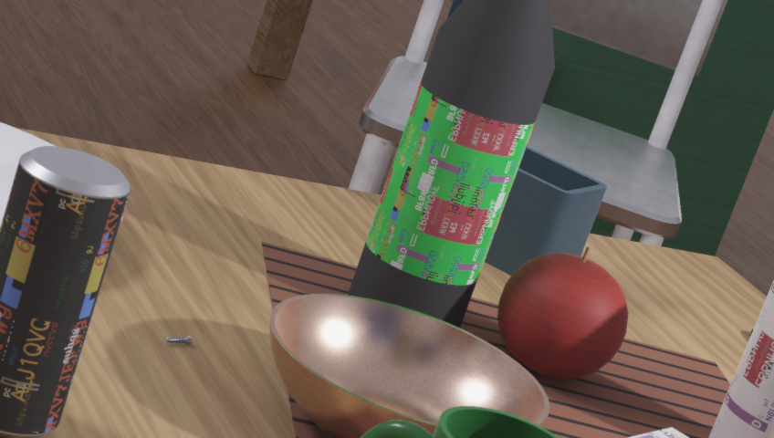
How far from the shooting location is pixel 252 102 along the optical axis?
13.744 ft

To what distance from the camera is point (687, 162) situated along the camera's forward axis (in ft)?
13.382

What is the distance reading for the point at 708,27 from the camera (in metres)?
2.842

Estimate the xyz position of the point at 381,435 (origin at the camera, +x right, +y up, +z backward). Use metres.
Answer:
(-0.002, -0.096, -0.873)

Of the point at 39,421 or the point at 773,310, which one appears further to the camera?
the point at 773,310

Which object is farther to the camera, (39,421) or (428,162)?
(428,162)

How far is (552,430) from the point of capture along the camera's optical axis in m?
1.175

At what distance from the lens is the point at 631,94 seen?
12.985 ft

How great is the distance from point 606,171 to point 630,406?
1424 millimetres

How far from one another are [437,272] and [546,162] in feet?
0.908

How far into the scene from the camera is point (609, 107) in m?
3.950

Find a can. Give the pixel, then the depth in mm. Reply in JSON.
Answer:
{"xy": [51, 278], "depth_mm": 912}

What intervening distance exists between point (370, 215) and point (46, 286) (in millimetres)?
564

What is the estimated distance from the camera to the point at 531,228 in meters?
1.420

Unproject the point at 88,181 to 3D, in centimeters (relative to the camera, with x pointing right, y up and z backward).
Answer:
(-13.7, 1.7, -90.7)

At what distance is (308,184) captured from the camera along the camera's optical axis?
148.0 cm

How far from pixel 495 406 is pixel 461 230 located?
14.9cm

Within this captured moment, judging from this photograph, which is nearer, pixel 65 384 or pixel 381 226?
pixel 65 384
